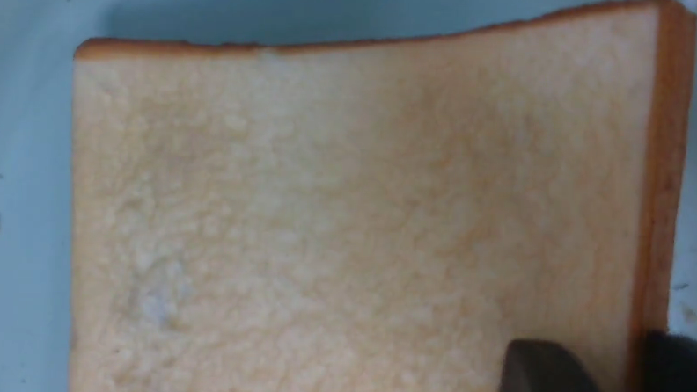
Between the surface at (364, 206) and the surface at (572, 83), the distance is 3.4 centimeters.
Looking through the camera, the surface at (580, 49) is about 11.1 centimeters away.
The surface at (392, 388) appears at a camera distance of 12.0 centimeters.
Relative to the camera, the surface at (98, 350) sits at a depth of 13.1 centimeters.
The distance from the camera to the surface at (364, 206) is 12.1 centimeters.
